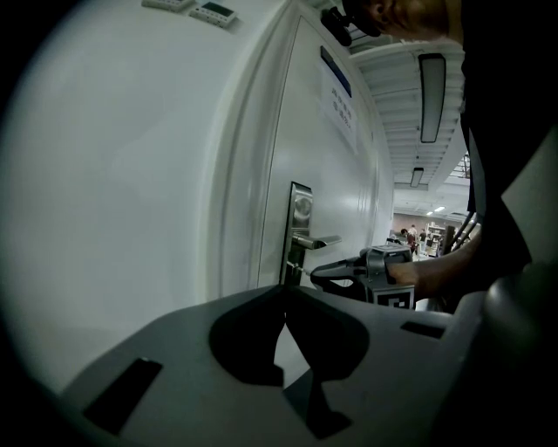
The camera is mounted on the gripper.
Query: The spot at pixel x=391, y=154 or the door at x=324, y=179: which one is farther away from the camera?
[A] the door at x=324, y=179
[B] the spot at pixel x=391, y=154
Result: B
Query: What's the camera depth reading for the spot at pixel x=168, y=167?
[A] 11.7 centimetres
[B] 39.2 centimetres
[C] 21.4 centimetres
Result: A
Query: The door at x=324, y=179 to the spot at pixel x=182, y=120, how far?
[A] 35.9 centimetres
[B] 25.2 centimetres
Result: A
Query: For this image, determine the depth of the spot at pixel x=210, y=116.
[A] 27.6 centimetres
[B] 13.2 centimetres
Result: B
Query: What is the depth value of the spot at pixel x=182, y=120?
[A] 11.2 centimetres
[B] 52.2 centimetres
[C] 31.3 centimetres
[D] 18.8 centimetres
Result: A
